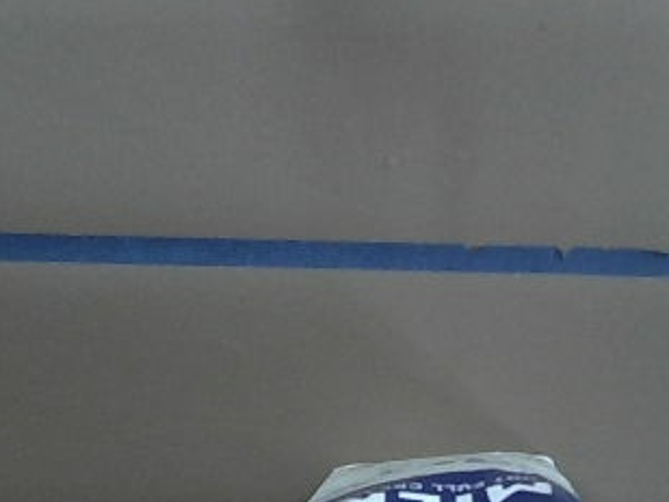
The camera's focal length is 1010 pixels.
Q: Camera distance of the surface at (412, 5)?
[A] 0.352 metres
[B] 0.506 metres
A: [A] 0.352 metres
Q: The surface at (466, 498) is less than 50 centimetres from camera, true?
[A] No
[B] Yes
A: [B] Yes
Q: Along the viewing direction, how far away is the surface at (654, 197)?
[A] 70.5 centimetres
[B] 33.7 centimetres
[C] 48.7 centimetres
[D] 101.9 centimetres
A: [B] 33.7 centimetres
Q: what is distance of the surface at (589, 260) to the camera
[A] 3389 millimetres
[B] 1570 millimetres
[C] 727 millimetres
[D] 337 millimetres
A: [D] 337 millimetres
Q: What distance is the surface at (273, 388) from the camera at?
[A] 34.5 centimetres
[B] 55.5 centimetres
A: [A] 34.5 centimetres
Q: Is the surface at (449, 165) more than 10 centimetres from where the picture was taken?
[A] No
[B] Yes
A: [B] Yes
